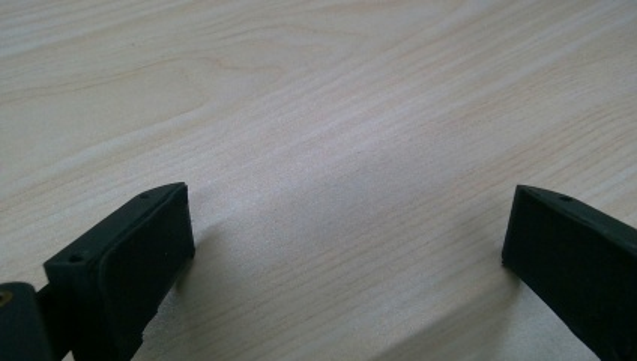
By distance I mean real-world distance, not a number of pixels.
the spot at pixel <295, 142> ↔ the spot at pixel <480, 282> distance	7.5 cm
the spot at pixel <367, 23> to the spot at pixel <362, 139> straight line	6.0 cm
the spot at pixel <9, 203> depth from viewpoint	10.8 cm
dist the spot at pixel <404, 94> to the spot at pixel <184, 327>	11.0 cm
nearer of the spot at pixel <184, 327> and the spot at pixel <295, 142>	The spot at pixel <184, 327>
